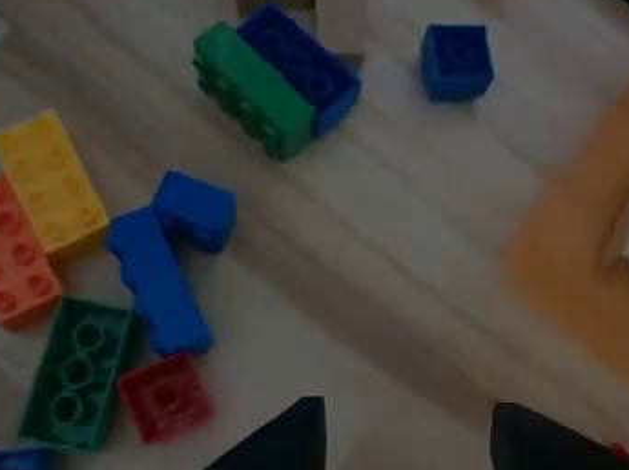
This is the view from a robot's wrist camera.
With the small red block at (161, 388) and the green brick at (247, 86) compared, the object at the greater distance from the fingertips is the green brick.
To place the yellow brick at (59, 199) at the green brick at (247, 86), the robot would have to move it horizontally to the right in the image.
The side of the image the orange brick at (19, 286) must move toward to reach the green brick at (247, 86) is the right.
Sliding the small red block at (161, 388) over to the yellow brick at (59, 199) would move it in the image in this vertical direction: up.
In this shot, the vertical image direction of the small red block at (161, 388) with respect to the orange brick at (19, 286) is down.
